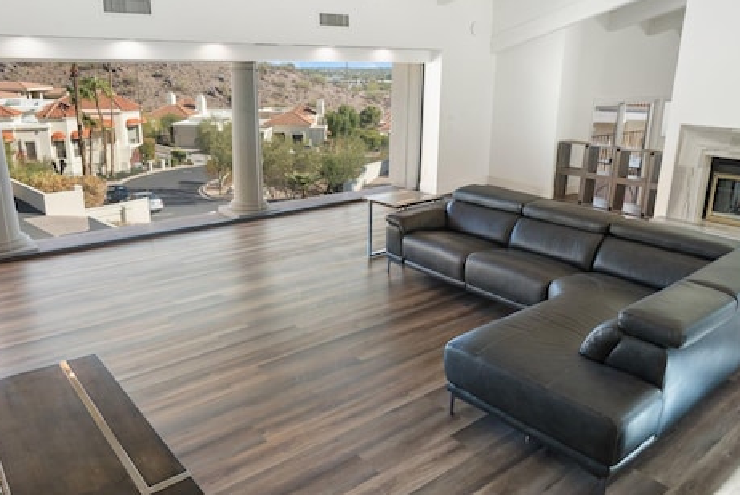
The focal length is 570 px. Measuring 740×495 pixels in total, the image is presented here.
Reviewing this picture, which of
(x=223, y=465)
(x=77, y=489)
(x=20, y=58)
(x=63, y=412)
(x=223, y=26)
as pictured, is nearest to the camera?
(x=77, y=489)

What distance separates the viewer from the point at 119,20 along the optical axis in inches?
212

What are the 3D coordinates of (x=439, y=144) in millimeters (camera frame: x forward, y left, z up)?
(8713, -1056, 1563)

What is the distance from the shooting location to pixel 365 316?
15.0 feet

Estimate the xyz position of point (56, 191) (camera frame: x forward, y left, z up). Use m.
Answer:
(6.16, 3.41, 0.61)

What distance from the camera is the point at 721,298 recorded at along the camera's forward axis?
3.02 m

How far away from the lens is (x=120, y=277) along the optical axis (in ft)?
17.5

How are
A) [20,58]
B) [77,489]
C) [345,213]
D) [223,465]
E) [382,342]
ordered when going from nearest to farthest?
[77,489], [223,465], [382,342], [20,58], [345,213]

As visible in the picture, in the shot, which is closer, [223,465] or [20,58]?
[223,465]

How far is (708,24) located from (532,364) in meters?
5.01

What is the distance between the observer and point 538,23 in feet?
26.5

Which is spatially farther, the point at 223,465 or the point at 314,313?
the point at 314,313

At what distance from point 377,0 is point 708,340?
5.96 m

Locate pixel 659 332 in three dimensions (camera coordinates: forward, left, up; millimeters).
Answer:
(2709, -1348, -395)

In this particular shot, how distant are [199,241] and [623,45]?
7015 millimetres

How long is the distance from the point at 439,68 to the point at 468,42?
65 cm

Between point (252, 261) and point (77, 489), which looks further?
point (252, 261)

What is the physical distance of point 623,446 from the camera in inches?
102

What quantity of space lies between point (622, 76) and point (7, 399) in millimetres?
9115

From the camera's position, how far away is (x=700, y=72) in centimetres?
613

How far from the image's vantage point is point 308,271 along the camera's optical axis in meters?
5.56

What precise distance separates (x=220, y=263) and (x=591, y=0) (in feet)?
18.8

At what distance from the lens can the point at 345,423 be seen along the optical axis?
3.23 metres
